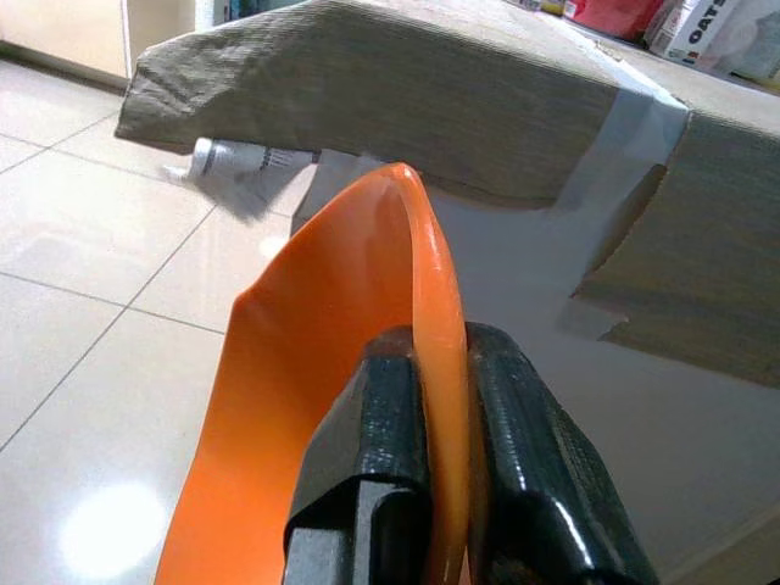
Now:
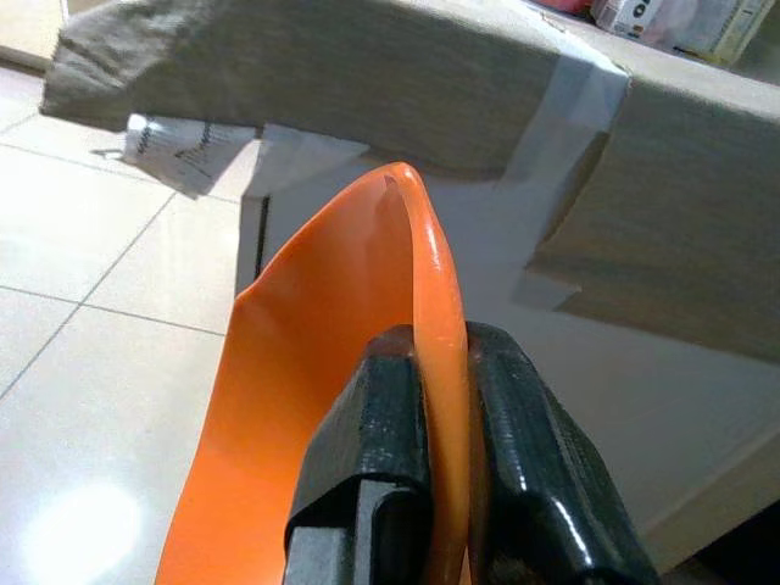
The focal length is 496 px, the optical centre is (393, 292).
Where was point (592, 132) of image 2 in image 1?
[649, 164]
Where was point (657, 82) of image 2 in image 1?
[719, 116]
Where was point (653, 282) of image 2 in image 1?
[705, 316]
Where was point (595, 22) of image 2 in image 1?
[648, 48]
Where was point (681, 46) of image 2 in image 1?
[739, 72]
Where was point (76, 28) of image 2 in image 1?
[152, 58]
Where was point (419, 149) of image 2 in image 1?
[472, 177]
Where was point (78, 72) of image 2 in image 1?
[152, 98]
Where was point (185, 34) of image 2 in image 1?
[254, 64]
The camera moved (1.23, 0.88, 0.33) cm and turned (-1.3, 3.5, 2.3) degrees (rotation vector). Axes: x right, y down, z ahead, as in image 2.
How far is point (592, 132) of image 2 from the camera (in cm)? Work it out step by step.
In image 1: (649, 164)
Lens distortion: small
Corrected for the turn = (649, 164) rotated by (1.3, -3.5, -2.3) degrees = (608, 146)
Shift in x = 608 - 592 = 16 px
Pixels from centre = 608 - 393 = 215 px
Depth = (focal length · move right - pixels from centre · move ahead) / shift = (496 · 1.23 - 215 · 0.33) / 16 = (610.08 - 70.95) / 16 = 539.13 / 16 = 33.7 cm
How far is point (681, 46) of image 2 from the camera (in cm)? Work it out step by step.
In image 1: (739, 72)
Lens distortion: small
Corrected for the turn = (739, 72) rotated by (1.3, -3.5, -2.3) degrees = (690, 54)
Shift in x = 690 - 681 = 9 px, too small to triangulate
Depth ≈ 64.8 cm
